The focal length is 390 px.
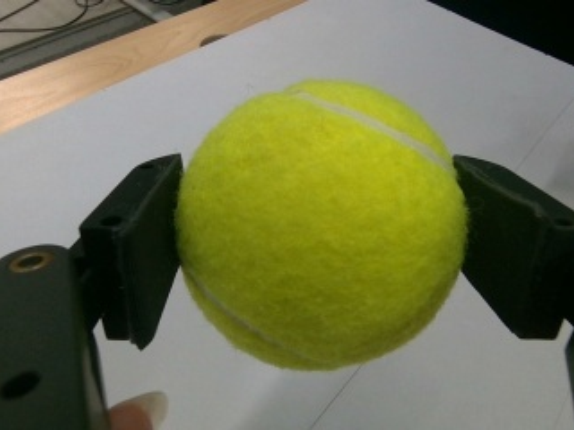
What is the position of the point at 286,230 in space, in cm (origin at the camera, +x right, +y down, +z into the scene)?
(0.0, 0.3, 7.6)

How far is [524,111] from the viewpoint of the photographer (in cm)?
37.5

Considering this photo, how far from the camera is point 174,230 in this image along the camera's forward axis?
0.319 ft

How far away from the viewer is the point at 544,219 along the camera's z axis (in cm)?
7.6

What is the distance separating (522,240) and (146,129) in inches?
11.34

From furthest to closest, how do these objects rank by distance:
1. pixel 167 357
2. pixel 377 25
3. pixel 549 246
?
1. pixel 377 25
2. pixel 167 357
3. pixel 549 246

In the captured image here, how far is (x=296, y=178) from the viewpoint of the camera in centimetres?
7.7

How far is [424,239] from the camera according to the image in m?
0.08

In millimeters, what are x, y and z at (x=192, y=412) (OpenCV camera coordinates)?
(-46, 97, 190)

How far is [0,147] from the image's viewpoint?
0.29m

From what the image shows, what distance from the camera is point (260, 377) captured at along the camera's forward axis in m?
0.20

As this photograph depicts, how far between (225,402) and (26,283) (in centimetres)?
15.2

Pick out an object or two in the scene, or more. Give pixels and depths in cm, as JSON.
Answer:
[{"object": "fuzzy yellow tennis ball", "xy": [318, 223], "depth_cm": 7.5}]

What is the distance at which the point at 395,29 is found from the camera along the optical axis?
0.45 metres

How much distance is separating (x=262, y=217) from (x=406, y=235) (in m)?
0.03

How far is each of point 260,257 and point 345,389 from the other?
154mm

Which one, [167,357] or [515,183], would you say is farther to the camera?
[167,357]

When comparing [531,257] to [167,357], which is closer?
[531,257]
